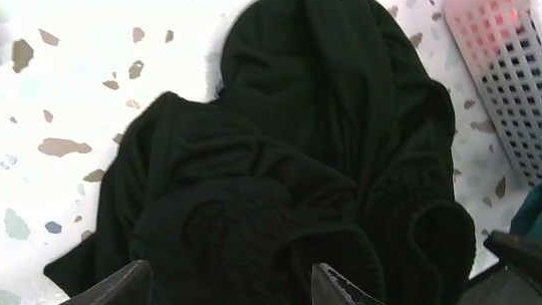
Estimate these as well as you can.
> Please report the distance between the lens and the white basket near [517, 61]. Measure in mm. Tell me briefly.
The white basket near [517, 61] has a depth from the camera of 275mm.
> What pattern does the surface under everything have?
It has a terrazzo-like pattern of scattered brown, grey and bluish chips on a pale background.
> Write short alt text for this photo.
A crumpled dark garment or cloth lies on a pale surface, seen from above.
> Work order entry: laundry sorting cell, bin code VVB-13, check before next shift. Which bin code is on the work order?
The bin code on the work order is VVB-13.
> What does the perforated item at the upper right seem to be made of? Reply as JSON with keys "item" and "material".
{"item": "perforated basket", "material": "plastic"}
